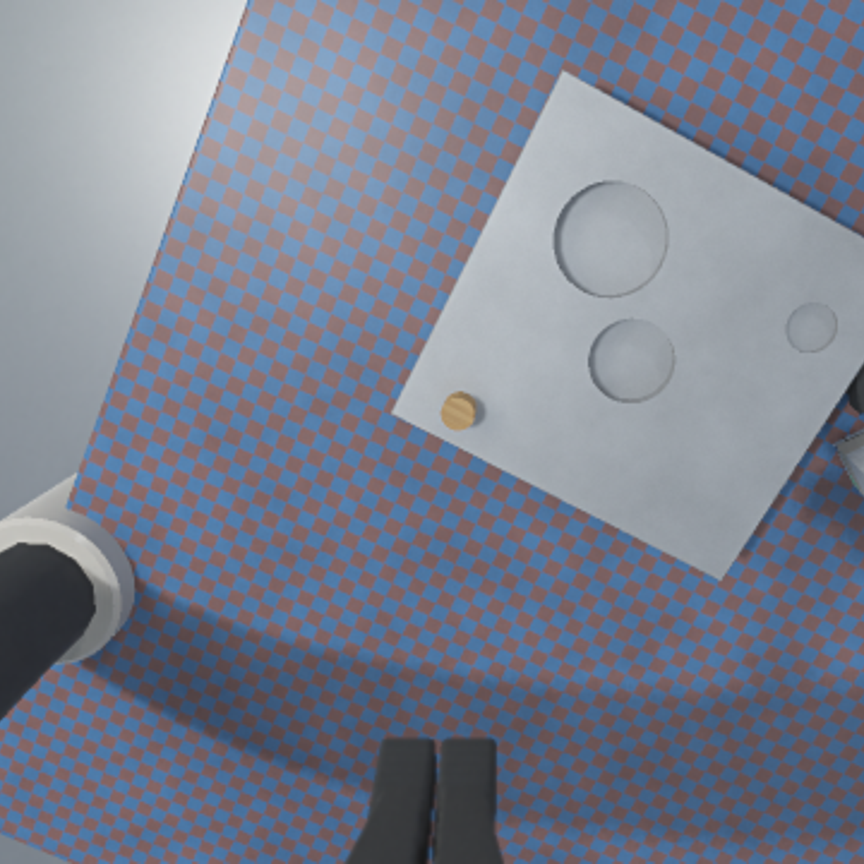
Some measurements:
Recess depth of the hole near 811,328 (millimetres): 4
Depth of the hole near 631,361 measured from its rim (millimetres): 9
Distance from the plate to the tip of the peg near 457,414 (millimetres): 12
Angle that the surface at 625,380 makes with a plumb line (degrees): 90
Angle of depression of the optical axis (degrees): 72
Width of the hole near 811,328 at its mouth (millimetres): 23
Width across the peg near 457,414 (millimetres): 16
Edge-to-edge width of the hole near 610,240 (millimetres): 51
